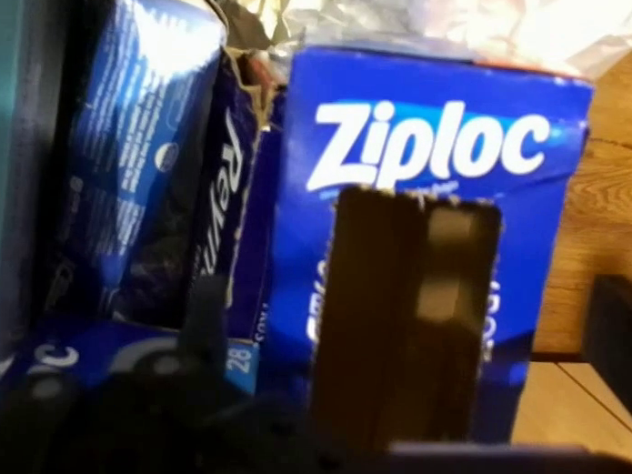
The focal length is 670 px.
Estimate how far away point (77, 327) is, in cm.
26.5
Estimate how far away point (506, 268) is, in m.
0.139
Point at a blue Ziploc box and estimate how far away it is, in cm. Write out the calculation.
Pixel: (142, 112)
Edges: (71, 129), (202, 149)
Span in pixels = √((202 - 71)² + (149 - 129)²) = 133 px
Physical span ≈ 5.1 cm
Depth = focal length × physical span / span in pixels = 670 × 5.1 / 133 = 25.7 cm
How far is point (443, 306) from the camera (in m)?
0.141
